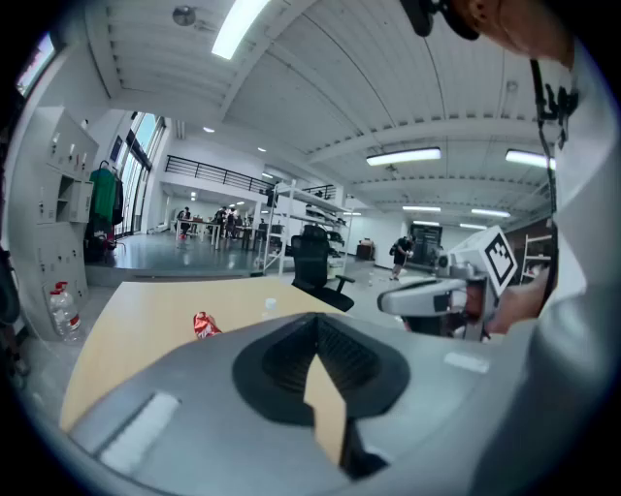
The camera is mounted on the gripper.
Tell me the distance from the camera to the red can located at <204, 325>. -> 34 centimetres.
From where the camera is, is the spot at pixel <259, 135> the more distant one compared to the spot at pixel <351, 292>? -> No.
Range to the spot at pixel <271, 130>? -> 215 centimetres.
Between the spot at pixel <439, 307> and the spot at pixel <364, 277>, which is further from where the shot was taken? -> The spot at pixel <364, 277>.
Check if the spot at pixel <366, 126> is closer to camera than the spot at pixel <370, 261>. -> Yes.
